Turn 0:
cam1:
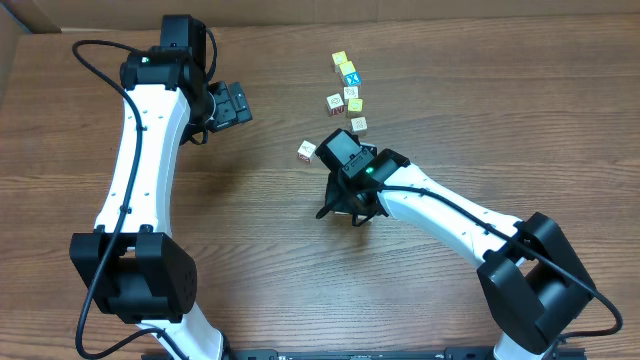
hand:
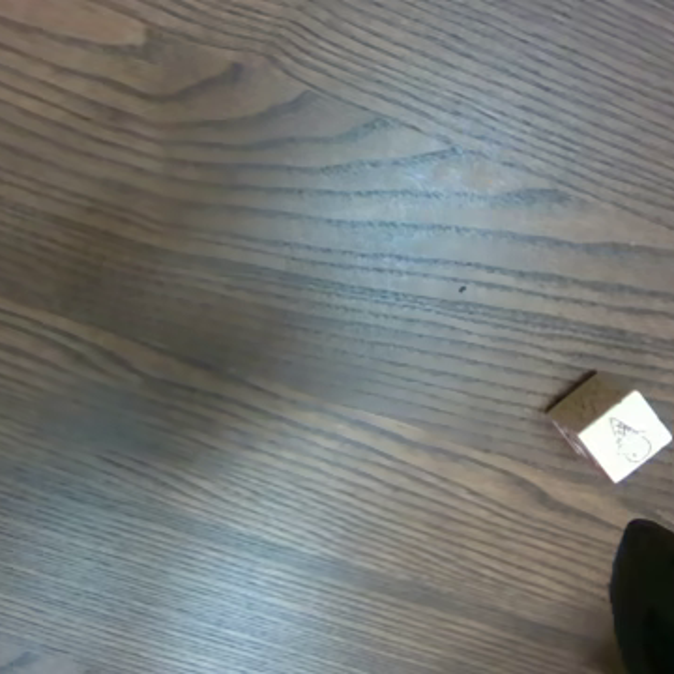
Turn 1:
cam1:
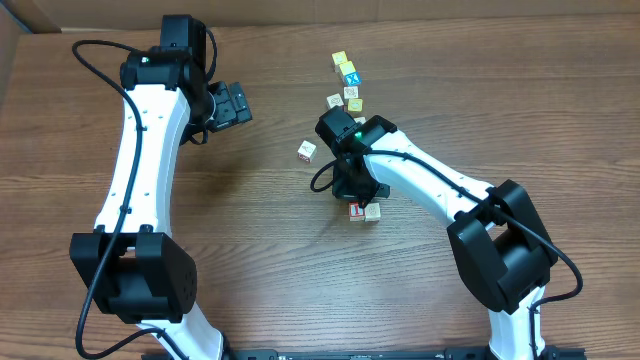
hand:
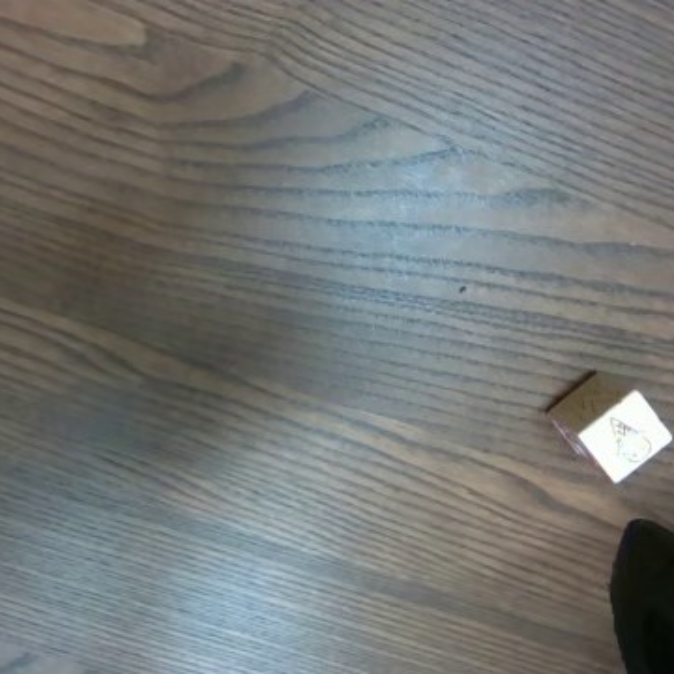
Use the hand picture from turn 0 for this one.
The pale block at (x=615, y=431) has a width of 34 mm.
